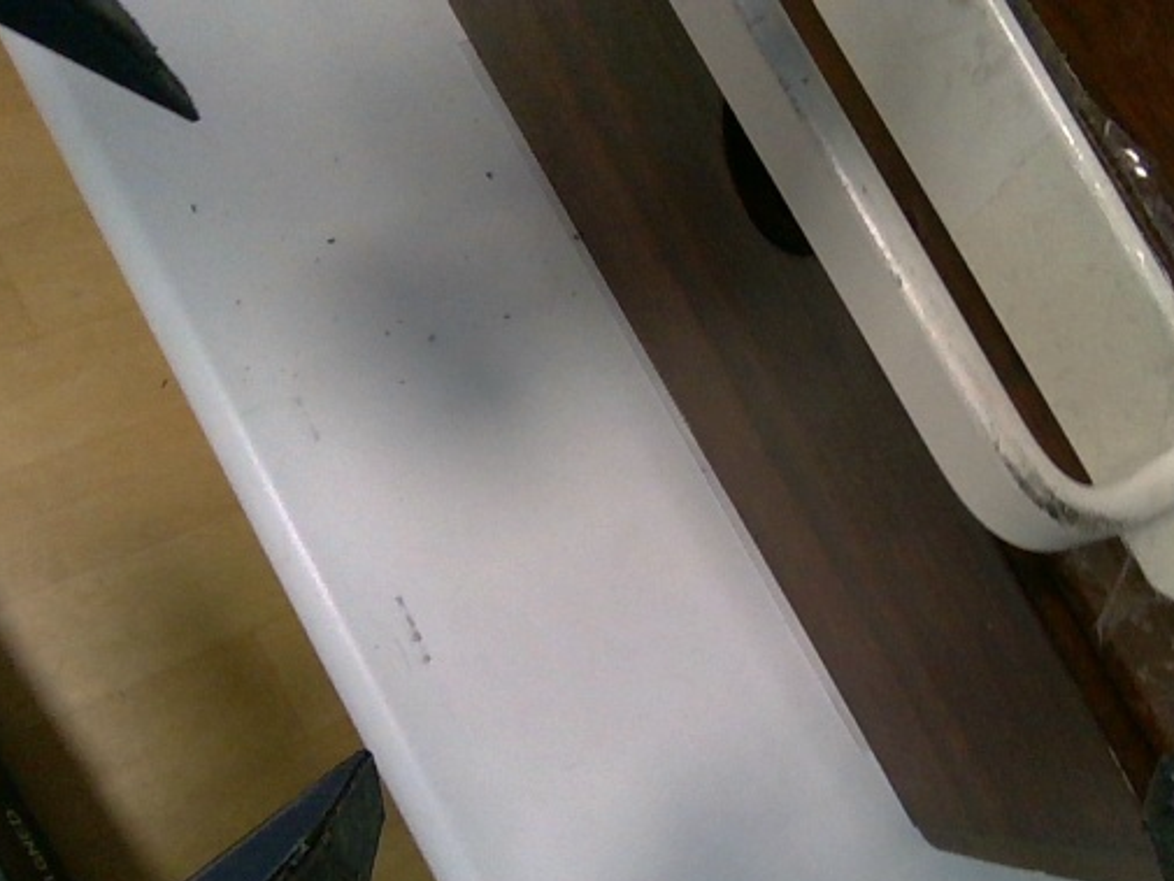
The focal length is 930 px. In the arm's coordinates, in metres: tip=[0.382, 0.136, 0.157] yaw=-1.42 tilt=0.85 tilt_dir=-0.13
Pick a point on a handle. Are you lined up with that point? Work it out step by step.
Handle: at (1019, 305)
Where the gripper would land if it went straight down: (508, 809)
Offset right in the image ~ 0.055 m
Offset up in the image ~ 0.077 m
Image right, in the arm's axes = (cos(yaw), sin(yaw)) = (cos(-1.42), sin(-1.42)) = (0.150, -0.989)
Image up, in the arm's axes = (-sin(yaw), cos(yaw)) = (0.989, 0.150)
Move = offset right * image right + offset up * image up = 0.055 * (0.150, -0.989) + 0.077 * (0.989, 0.150) = (0.084, -0.043) m
Target = tip + move = (0.382, 0.136) + (0.084, -0.043) = (0.466, 0.093) m
Length of the move = sqrt(0.084**2 + (-0.043)**2) = 0.094 m
Lined up (within 0.02 m)? 0.094 >= 0.02, so no
